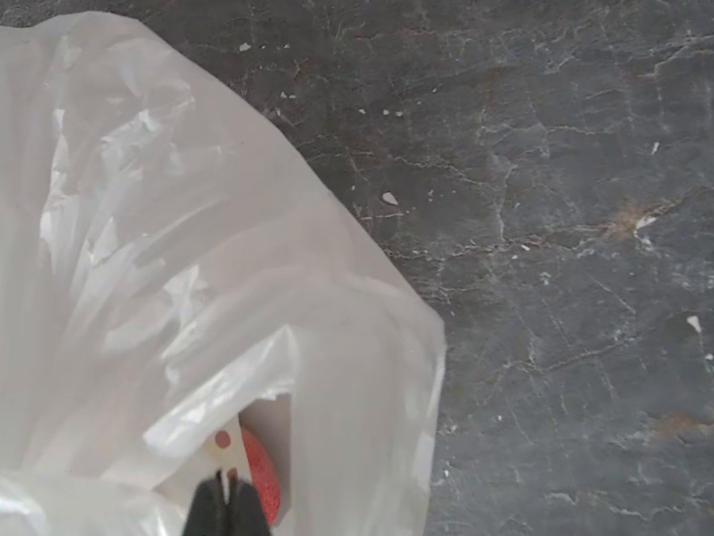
> Say whether the point at 701,235 is located less than 80 cm from the camera that shot this. Return a boolean.
true
> Depth reading at the point at 483,212?
32.2 cm
> What is the depth value of the point at 713,111?
31.8 cm
> Depth estimate for the point at 399,138, please.
31.7 cm
> Is the separation between the point at 683,46 and the camera under 20 cm? Return a boolean.
false
> What distance is the point at 693,3 from the camera at?
31.2 cm
